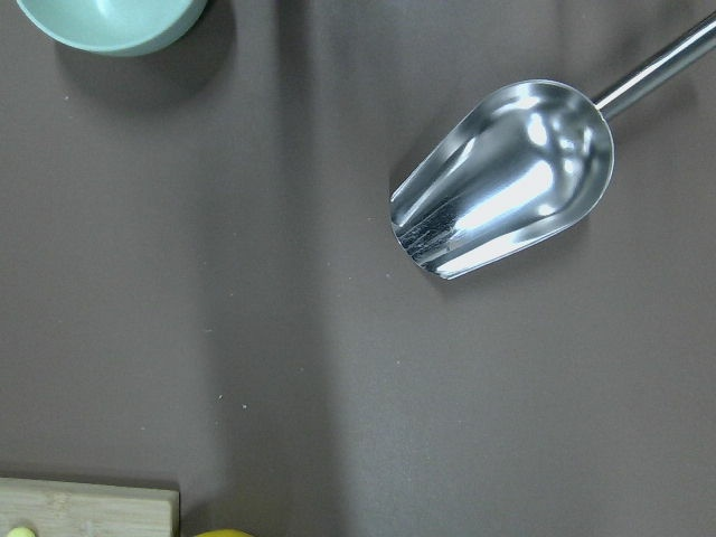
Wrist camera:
<question>Estimate how far from the lens the spot at [238, 322] is. (Unit: inches)</question>
<answer>15.0 inches</answer>
<question>Estimate the camera's range to the spot at [388, 479]. (Unit: inches)</question>
<answer>14.9 inches</answer>
<question>What's the z-distance of the spot at [519, 511] from the camera in inches?</question>
<answer>14.8 inches</answer>
<question>Let me know the depth of the spot at [415, 497]. (Unit: inches)</question>
<answer>14.9 inches</answer>
<question>Give the 3D distance separating the spot at [351, 228] and the spot at [529, 464]. (Unit: inches)</question>
<answer>8.4 inches</answer>
<question>I'd like the distance from the camera to the spot at [347, 416]. (Unit: inches)</question>
<answer>14.9 inches</answer>
